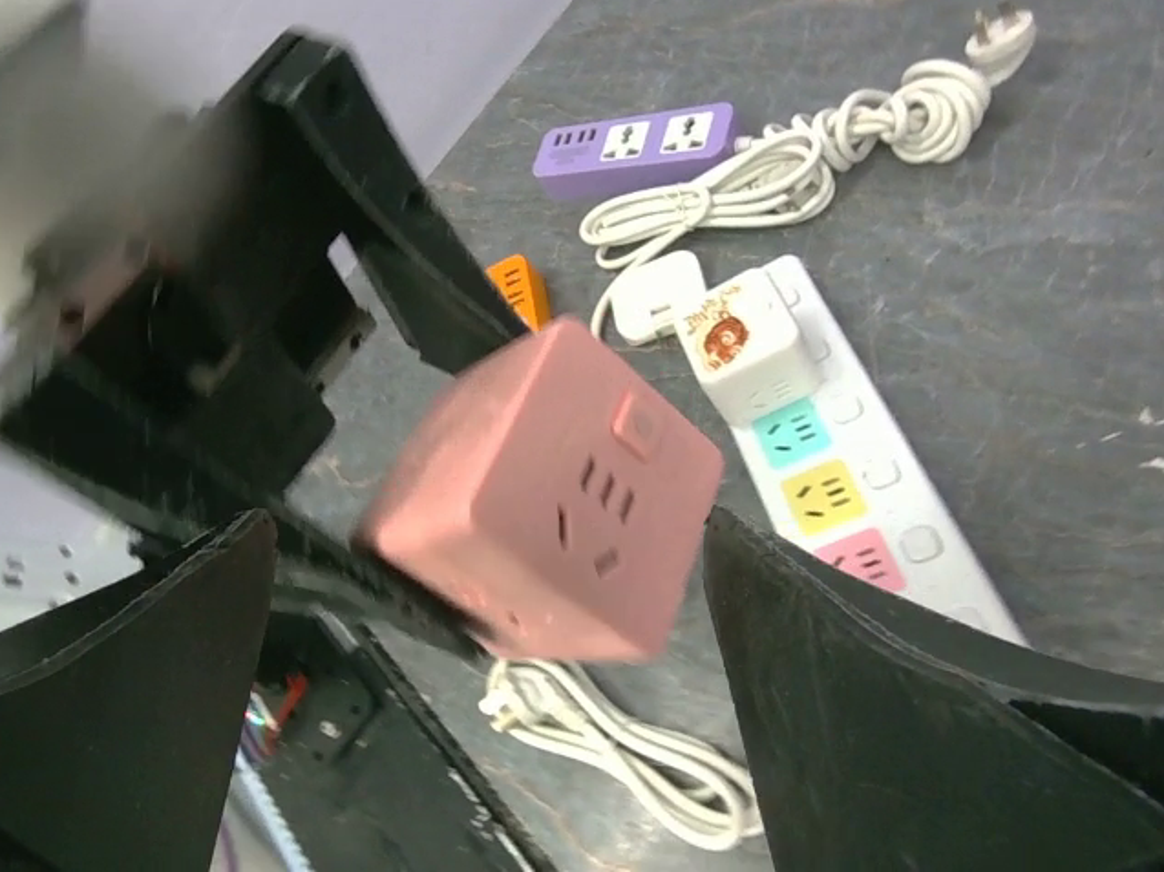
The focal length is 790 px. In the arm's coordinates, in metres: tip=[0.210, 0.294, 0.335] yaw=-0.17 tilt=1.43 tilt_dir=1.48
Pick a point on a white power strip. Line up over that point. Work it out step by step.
White power strip: at (845, 489)
Where the gripper would land: (522, 549)
Offset right in the image ~ 0.041 m
Offset up in the image ~ 0.121 m
Image right, in the arm's axes = (cos(yaw), sin(yaw)) = (cos(-0.17), sin(-0.17)) = (0.986, -0.169)
Image up, in the arm's axes = (-sin(yaw), cos(yaw)) = (0.169, 0.986)
Move = offset right * image right + offset up * image up = 0.041 * (0.986, -0.169) + 0.121 * (0.169, 0.986) = (0.061, 0.112) m
Goal = tip + move = (0.210, 0.294) + (0.061, 0.112) = (0.271, 0.406) m
Distance to move = sqrt(0.061**2 + 0.112**2) = 0.128 m
Lined up before the move (within 0.02 m)? 0.128 >= 0.02, so no
